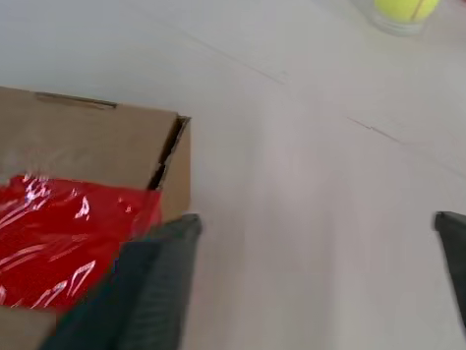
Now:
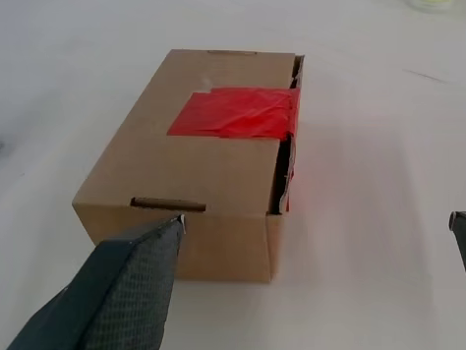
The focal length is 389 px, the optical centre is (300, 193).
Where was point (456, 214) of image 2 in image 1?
on the gripper
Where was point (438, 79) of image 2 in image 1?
[393, 133]
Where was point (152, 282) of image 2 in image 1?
on the gripper
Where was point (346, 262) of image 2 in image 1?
out of view
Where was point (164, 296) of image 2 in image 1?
on the gripper
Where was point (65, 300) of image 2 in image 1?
on the gripper
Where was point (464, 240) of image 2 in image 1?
on the gripper
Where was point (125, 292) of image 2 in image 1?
on the gripper
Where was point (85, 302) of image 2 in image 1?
on the gripper
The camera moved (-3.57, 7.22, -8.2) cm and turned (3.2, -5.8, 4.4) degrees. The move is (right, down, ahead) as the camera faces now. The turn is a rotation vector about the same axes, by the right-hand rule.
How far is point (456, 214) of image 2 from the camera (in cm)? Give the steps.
Match in image 1: it moves with the camera, so can't triangulate
Depth ≈ 10.1 cm
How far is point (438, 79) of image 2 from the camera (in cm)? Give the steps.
Match in image 1: (393, 133)
Lens distortion: small
Without the rotation = (393, 133) rotated by (-3.2, 5.8, -4.4) degrees = (431, 145)
Disparity in y = 145 − 79 = 66 px
Pixels from centre = 145 − 193 = -48 px
Depth = (focal length × move down − pixels from centre × move ahead) / disparity = (389 × 7.22 − (-48) × (-8.2)) / 66 = (2808.58 − 393.6) / 66 = 2414.98 / 66 = 36.6 cm
